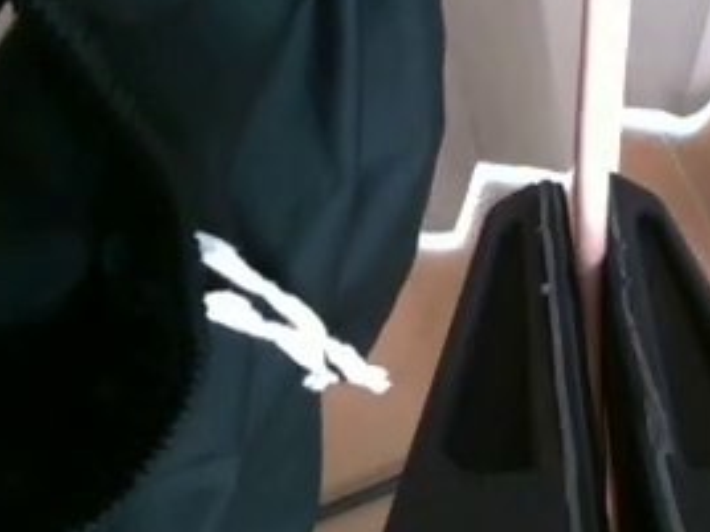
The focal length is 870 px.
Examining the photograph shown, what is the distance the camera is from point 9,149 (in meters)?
0.256

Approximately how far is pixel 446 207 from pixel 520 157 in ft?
0.410

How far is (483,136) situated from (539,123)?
0.080 metres

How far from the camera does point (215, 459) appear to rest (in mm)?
321

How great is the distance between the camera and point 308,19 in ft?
1.088

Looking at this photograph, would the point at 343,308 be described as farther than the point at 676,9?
No

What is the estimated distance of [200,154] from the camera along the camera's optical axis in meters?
0.302

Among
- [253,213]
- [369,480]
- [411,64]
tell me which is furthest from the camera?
[369,480]

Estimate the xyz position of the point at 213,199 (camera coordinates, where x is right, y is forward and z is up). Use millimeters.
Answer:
(-47, 309, 23)

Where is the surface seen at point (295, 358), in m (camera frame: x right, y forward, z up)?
(-0.022, 0.353, -0.036)

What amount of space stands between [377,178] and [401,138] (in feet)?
0.074

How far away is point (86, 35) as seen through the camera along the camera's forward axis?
24.5cm

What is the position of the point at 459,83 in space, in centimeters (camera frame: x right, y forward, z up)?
(12.5, 101.7, 21.6)

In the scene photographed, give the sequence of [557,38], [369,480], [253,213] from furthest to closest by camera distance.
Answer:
[369,480] > [557,38] > [253,213]

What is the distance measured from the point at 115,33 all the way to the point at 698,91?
1067 millimetres

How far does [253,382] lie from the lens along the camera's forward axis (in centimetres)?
32.7

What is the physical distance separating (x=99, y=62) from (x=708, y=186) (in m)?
1.115

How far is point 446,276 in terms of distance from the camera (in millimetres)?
1247

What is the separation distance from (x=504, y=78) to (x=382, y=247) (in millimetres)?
644

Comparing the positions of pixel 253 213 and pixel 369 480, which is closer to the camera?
pixel 253 213

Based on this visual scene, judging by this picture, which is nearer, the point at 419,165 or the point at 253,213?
the point at 253,213

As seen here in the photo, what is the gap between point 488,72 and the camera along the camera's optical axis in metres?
1.007

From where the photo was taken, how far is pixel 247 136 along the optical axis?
1.047 feet
